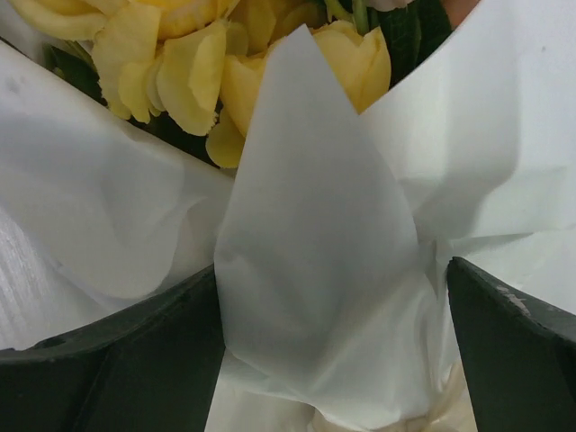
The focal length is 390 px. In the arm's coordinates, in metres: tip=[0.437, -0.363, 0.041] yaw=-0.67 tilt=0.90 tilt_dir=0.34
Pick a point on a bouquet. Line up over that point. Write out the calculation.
Bouquet: at (320, 85)
Spot straight below the gripper: (339, 265)
Error right in the image ≈ -0.021 m
Error up in the image ≈ 0.061 m
Image right, in the arm's axes = (cos(yaw), sin(yaw)) = (cos(-0.67), sin(-0.67)) = (0.784, -0.621)
Image up, in the arm's axes = (-sin(yaw), cos(yaw)) = (0.621, 0.784)
Move = error right * image right + error up * image up = -0.021 * (0.784, -0.621) + 0.061 * (0.621, 0.784) = (0.021, 0.061) m
New position = tip + move = (0.437, -0.363) + (0.021, 0.061) = (0.458, -0.302) m
Length of the move = sqrt(0.021^2 + 0.061^2) = 0.065 m
Lined up before moving (within 0.02 m)? 0.065 >= 0.02, so no
